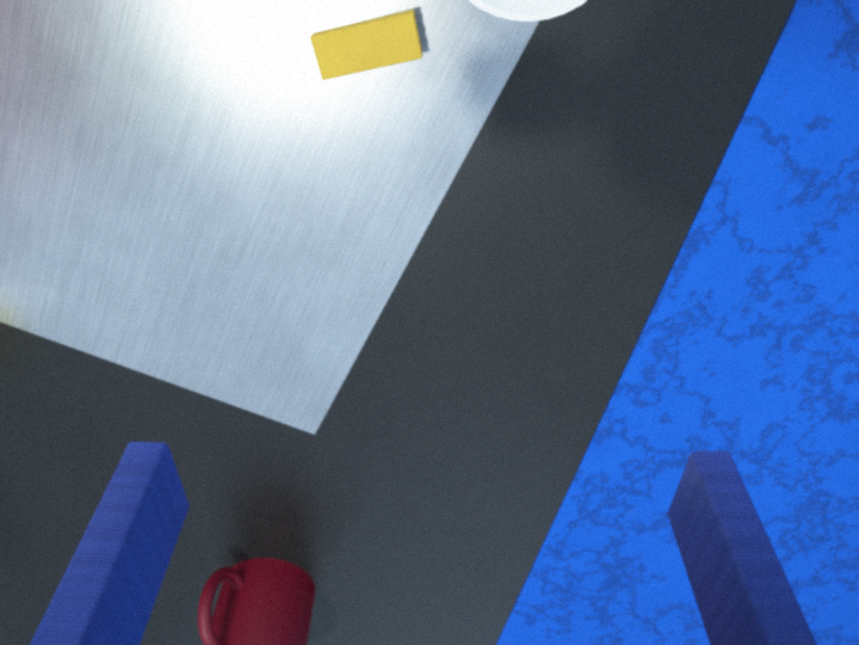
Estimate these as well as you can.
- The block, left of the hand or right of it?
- Left.
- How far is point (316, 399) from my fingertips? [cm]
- 35.5cm.
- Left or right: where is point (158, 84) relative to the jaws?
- Left.
